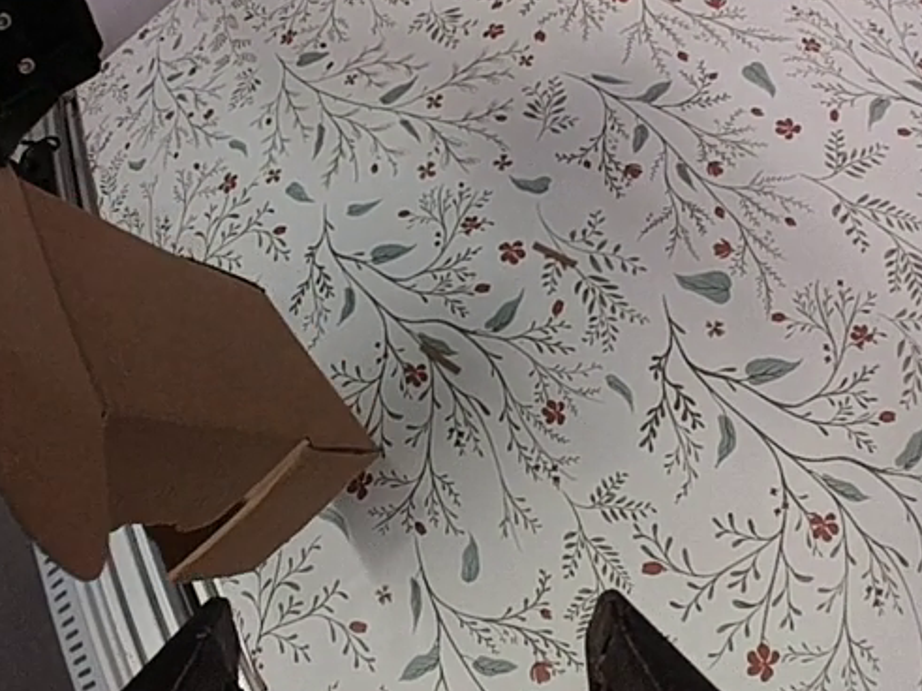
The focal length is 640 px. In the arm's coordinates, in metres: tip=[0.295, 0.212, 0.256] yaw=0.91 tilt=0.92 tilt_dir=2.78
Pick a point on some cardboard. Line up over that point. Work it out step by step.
Cardboard: at (141, 387)
Spot straight below the gripper: (586, 583)
Offset right in the image ≈ -0.093 m
Offset up in the image ≈ 0.061 m
Image right, in the arm's axes = (cos(yaw), sin(yaw)) = (cos(0.91), sin(0.91)) = (0.614, 0.790)
Image up, in the arm's axes = (-sin(yaw), cos(yaw)) = (-0.790, 0.614)
Move = offset right × image right + offset up × image up = -0.093 × (0.614, 0.790) + 0.061 × (-0.790, 0.614) = (-0.105, -0.036) m
Target = tip + move = (0.295, 0.212) + (-0.105, -0.036) = (0.190, 0.176) m
Length of the move = √((-0.105)² + (-0.036)²) = 0.111 m
Already lined up (within 0.02 m)? 0.111 ≥ 0.02, so no
